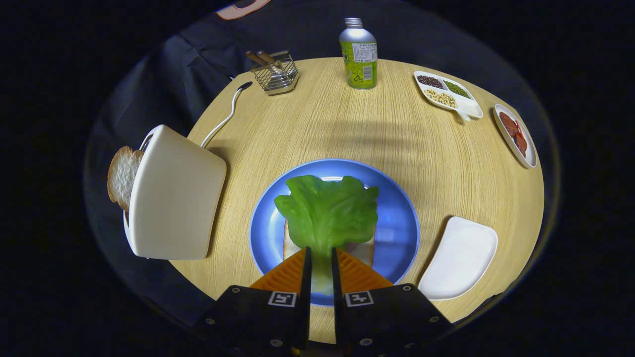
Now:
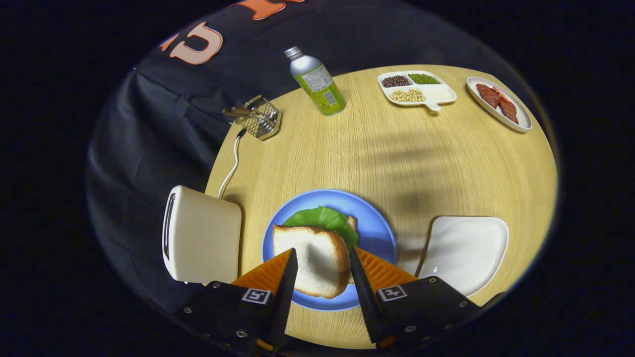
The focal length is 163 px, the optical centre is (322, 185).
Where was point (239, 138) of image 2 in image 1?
[241, 90]
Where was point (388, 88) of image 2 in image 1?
[423, 85]
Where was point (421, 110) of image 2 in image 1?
[450, 115]
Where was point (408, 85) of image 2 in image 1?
[442, 89]
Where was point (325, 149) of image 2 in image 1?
[348, 120]
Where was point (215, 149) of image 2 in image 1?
[207, 101]
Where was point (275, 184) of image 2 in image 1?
[277, 144]
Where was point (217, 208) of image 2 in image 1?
[199, 159]
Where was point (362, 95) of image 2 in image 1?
[394, 82]
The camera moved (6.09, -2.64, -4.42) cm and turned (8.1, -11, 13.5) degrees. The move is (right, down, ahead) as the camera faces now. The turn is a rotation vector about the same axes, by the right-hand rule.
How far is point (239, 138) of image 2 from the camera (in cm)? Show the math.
Match in image 1: (241, 90)
Lens distortion: too large to triangulate
Depth: about 50.4 cm
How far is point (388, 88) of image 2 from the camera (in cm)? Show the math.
Match in image 1: (423, 85)
Lens distortion: too large to triangulate
Depth: about 27.5 cm
